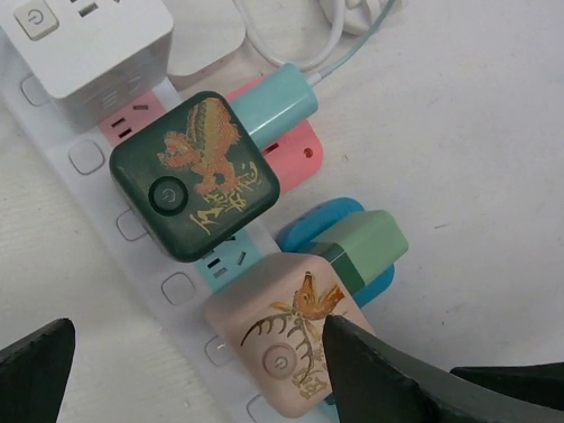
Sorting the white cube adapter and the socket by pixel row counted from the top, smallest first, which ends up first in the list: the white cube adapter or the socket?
the white cube adapter

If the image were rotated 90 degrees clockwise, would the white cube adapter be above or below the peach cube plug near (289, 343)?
above

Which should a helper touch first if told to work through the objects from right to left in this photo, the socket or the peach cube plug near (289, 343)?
the peach cube plug

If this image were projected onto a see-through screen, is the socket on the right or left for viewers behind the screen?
right

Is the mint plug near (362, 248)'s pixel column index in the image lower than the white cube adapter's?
no

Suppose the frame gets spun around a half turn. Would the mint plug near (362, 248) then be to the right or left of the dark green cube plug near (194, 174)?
left

